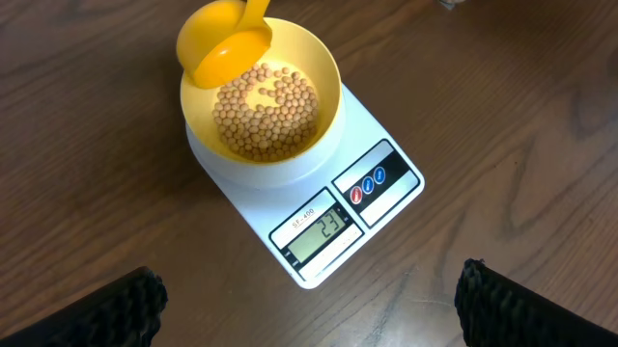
more remote of the white digital scale at pixel [361, 133] and the bright yellow plastic scoop at pixel [227, 40]: the white digital scale
camera depth of the surface at [407, 78]: 33.5 cm
depth at the surface at [7, 172]: 29.0 cm
Distance (the white digital scale at pixel [361, 133], the surface at [104, 140]): 24.8 cm
Euclidean distance the surface at [325, 273] to the bright yellow plastic scoop at pixel [227, 40]: 19.8 cm
the surface at [104, 140] distance to camera: 30.2 cm
sensor-to-surface at [325, 273] distance: 27.1 cm
